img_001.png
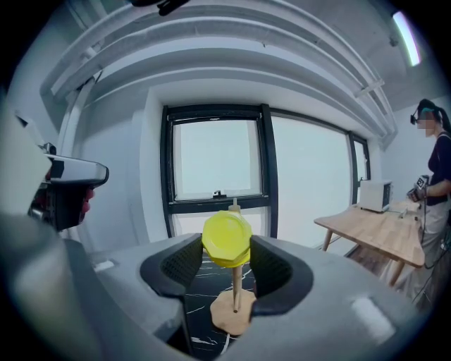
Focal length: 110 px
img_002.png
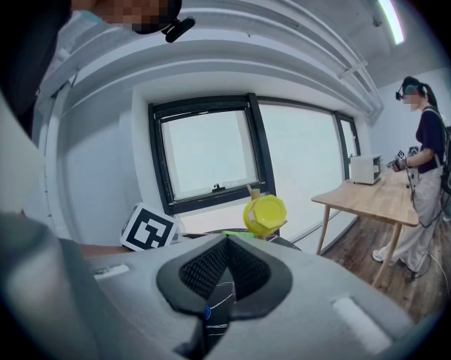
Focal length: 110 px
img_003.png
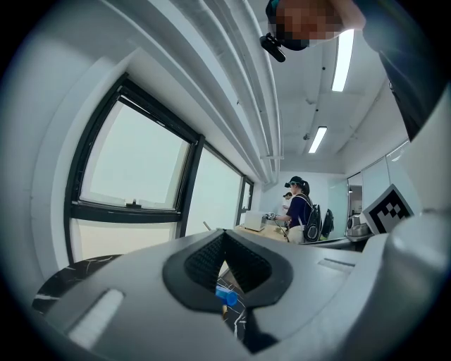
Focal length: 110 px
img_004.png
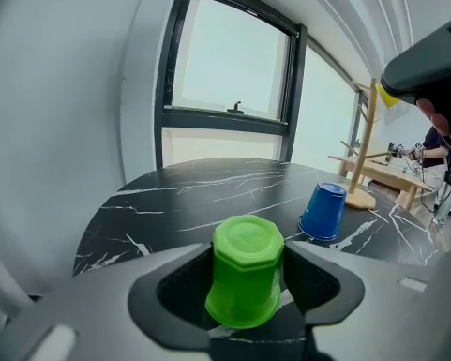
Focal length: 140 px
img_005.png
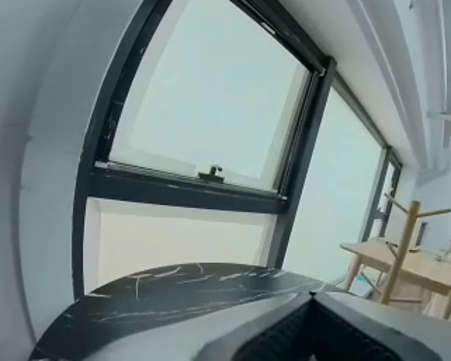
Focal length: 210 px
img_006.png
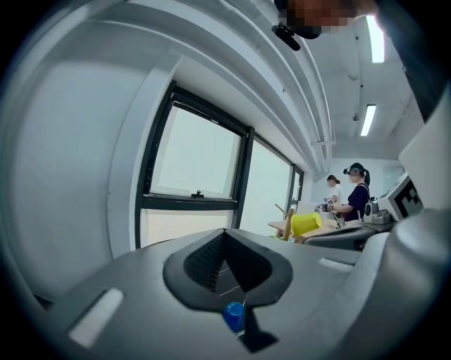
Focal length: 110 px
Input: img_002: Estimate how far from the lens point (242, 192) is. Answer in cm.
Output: It's roughly 95.4 cm from the lens.
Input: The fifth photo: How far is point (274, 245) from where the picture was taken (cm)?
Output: I'd estimate 112.5 cm.
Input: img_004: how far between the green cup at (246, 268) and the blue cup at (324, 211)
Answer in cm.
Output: I'd say 16.0 cm.
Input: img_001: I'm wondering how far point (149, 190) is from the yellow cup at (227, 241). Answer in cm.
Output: I get 72.7 cm.
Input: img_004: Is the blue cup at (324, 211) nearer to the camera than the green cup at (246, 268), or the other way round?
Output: It looks like the green cup is nearer.
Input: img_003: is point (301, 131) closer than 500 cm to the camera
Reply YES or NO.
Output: YES.
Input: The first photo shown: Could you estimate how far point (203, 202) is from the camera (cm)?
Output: I'd say 85.6 cm.
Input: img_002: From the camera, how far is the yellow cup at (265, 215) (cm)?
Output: I'd estimate 14.2 cm.
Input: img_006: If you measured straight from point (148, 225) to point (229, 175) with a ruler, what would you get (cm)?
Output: That's roughly 86.7 cm.
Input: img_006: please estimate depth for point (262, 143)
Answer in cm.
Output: It's 139.9 cm away.
